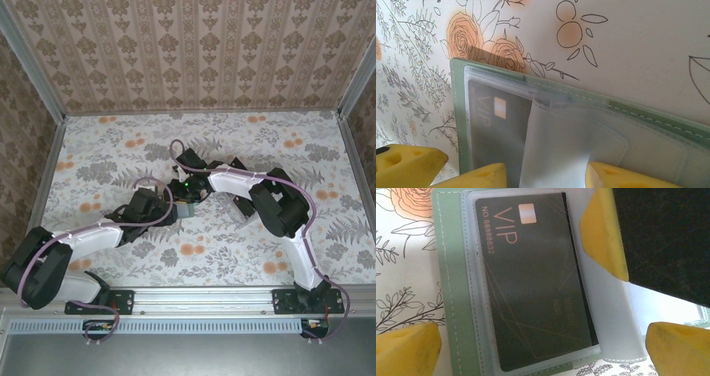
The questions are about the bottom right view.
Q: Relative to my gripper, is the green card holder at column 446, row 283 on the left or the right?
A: Left for the green card holder at column 446, row 283.
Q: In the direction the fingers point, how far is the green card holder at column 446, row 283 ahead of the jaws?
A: 2.1 centimetres forward.
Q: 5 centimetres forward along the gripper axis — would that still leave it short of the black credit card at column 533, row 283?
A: No
